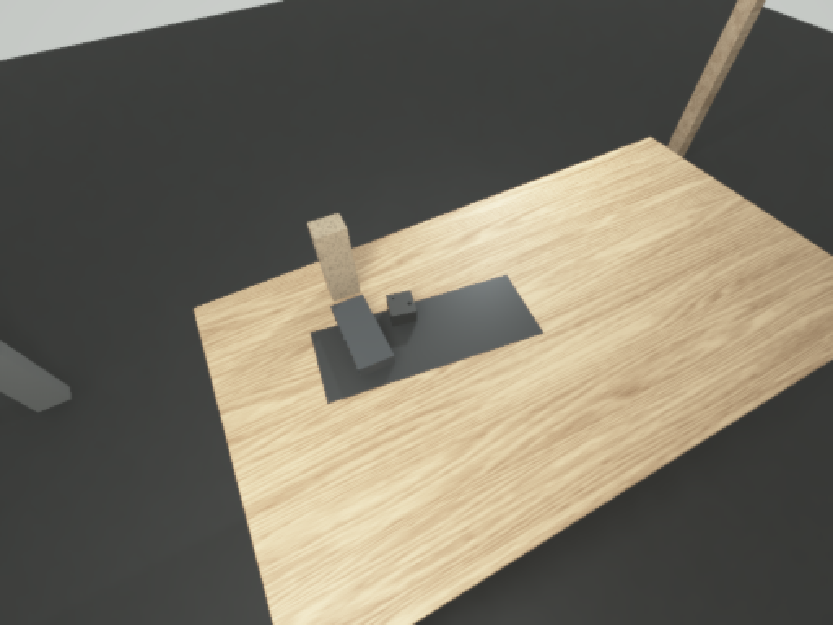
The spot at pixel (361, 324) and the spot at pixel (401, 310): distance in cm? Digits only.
10.0

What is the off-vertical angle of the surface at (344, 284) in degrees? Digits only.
0

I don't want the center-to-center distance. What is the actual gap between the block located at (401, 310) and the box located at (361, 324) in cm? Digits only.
3.5

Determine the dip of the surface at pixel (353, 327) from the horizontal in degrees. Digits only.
0

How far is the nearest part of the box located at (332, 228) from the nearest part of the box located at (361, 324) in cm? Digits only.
3.6

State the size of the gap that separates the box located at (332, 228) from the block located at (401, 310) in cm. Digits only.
8.5

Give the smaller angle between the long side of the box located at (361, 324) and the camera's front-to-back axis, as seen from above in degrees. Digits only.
23

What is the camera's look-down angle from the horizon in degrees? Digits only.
54

